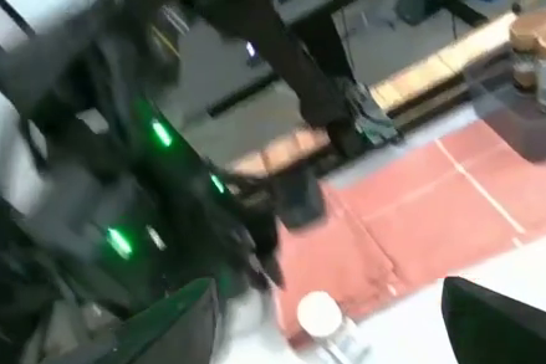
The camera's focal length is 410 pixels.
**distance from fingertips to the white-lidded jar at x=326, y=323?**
335 mm

